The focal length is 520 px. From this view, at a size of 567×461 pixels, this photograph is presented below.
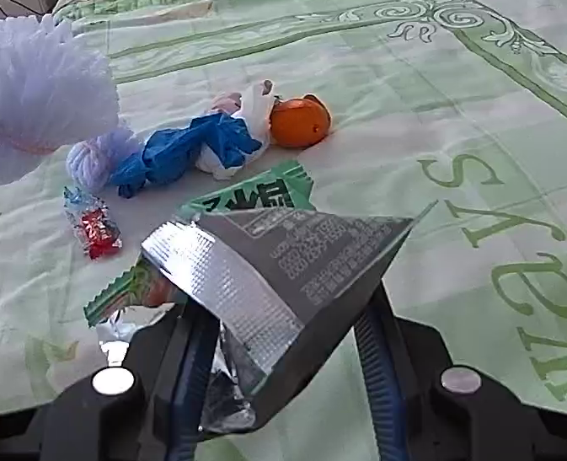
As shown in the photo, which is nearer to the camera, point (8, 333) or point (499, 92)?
point (8, 333)

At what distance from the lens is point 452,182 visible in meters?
0.373

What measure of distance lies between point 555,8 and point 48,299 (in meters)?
0.698

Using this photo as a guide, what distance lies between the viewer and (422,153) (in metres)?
0.403

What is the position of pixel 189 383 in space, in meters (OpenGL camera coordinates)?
(-0.016, -0.026, -0.084)

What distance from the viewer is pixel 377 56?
553mm

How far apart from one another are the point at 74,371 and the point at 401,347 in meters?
0.256

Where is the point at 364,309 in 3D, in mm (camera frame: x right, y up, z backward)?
(16, -16, -102)

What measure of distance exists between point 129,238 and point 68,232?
0.193 ft

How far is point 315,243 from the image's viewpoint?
0.102 m

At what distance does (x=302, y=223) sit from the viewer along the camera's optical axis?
107mm

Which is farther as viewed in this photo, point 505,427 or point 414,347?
point 414,347

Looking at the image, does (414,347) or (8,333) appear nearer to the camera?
(414,347)

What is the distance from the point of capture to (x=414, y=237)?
0.341m

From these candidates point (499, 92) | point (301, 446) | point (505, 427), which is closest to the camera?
point (505, 427)

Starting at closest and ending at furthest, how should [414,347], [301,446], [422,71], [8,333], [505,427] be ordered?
[505,427]
[414,347]
[301,446]
[8,333]
[422,71]

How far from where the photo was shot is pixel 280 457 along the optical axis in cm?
25.3

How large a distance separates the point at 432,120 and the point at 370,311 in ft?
1.222

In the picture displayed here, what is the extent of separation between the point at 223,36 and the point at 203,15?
0.106m

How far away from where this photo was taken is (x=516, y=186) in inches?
14.01

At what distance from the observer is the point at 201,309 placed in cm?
9.8

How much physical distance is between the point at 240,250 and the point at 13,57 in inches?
6.67

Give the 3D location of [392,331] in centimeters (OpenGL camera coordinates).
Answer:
(2.0, -1.9, -9.4)
